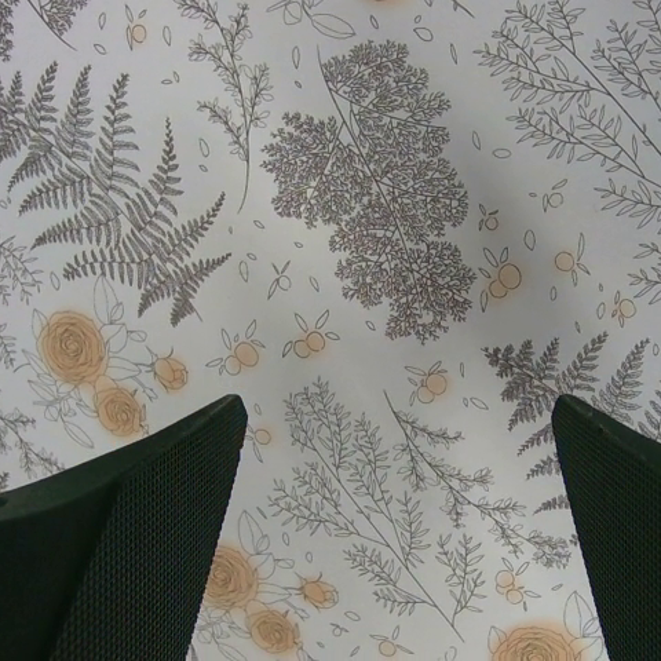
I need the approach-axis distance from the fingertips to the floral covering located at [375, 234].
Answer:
112 millimetres
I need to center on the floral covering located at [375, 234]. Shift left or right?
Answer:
left
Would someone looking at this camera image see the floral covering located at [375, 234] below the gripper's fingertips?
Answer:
no
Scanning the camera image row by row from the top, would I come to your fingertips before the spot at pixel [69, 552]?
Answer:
yes
